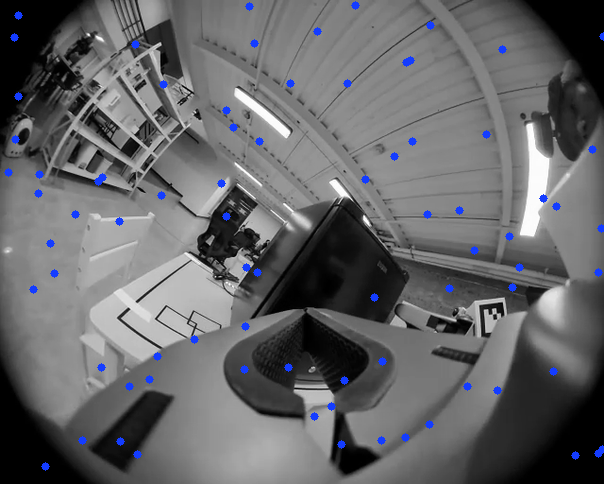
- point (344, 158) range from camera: 7 ft
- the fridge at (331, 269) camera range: 1 ft
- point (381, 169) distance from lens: 6 ft
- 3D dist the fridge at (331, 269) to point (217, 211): 7 ft
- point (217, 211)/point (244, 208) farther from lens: point (244, 208)
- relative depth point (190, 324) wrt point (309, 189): -12 ft
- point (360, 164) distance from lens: 7 ft
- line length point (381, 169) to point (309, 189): 7 ft
